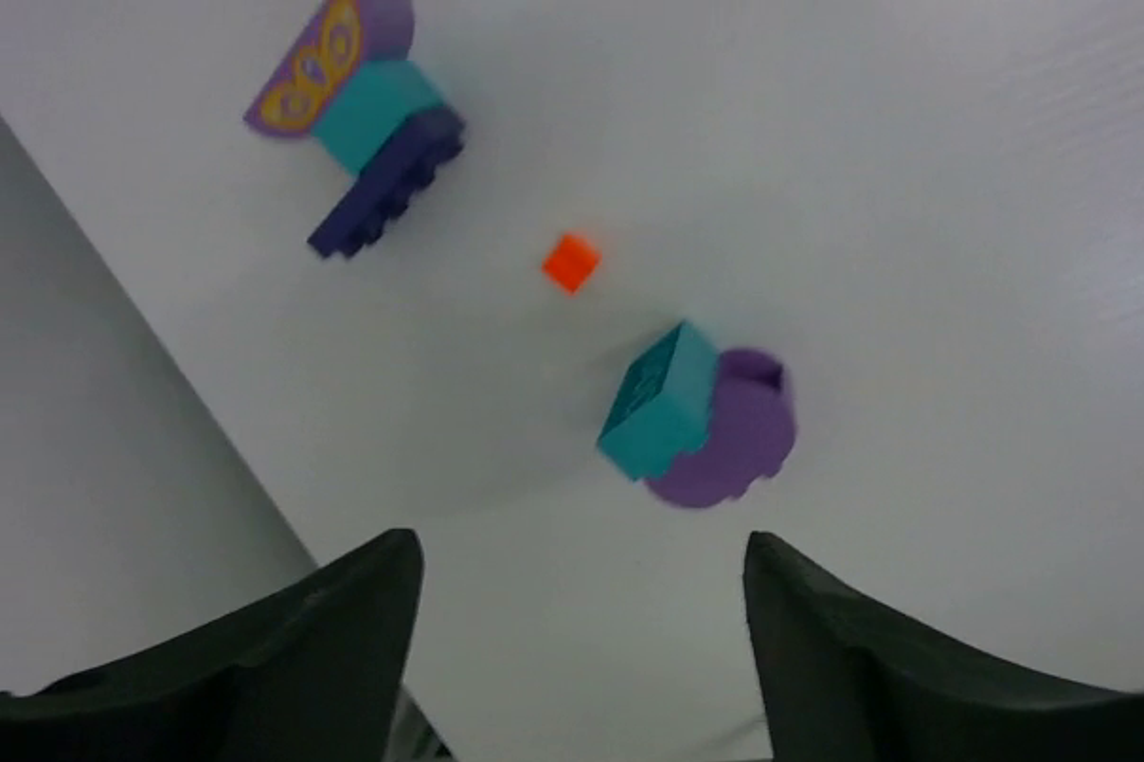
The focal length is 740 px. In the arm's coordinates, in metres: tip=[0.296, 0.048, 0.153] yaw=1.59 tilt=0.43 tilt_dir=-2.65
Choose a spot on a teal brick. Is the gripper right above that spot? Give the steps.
Teal brick: pixel (372, 105)
Where the gripper would land: (672, 321)
Error right in the image ~ -0.095 m
Error up in the image ~ 0.074 m
Image right, in the arm's axes = (cos(yaw), sin(yaw)) = (cos(1.59), sin(1.59)) = (-0.019, 1.000)
Image up, in the arm's axes = (-sin(yaw), cos(yaw)) = (-1.000, -0.019)
Move = error right * image right + error up * image up = -0.095 * (-0.019, 1.000) + 0.074 * (-1.000, -0.019) = (-0.072, -0.096) m
Goal = tip + move = (0.296, 0.048) + (-0.072, -0.096) = (0.224, -0.048) m
Length of the move = sqrt((-0.072)**2 + (-0.096)**2) = 0.120 m
Lined up (within 0.02 m)? 0.120 >= 0.02, so no
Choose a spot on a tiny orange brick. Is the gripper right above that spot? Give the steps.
Tiny orange brick: pixel (571, 264)
Where the gripper would land: (672, 321)
Error right in the image ~ -0.039 m
Error up in the image ~ 0.019 m
Image right, in the arm's axes = (cos(yaw), sin(yaw)) = (cos(1.59), sin(1.59)) = (-0.019, 1.000)
Image up, in the arm's axes = (-sin(yaw), cos(yaw)) = (-1.000, -0.019)
Move = error right * image right + error up * image up = -0.039 * (-0.019, 1.000) + 0.019 * (-1.000, -0.019) = (-0.018, -0.039) m
Goal = tip + move = (0.296, 0.048) + (-0.018, -0.039) = (0.278, 0.009) m
Length of the move = sqrt((-0.018)**2 + (-0.039)**2) = 0.043 m
Lined up (within 0.02 m)? 0.043 >= 0.02, so no
